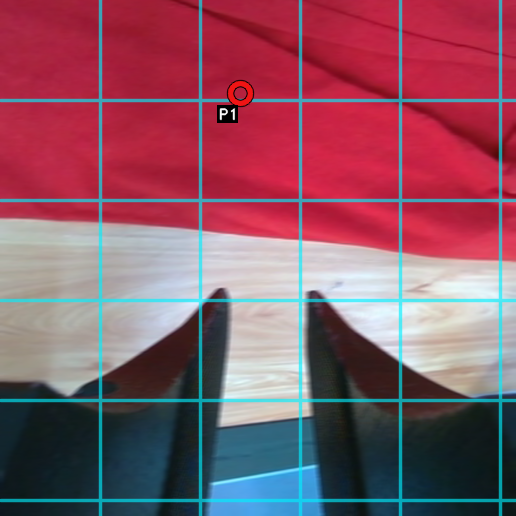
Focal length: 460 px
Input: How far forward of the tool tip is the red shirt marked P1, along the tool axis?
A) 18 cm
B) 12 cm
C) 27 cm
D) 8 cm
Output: B
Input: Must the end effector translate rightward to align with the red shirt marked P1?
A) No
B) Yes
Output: A
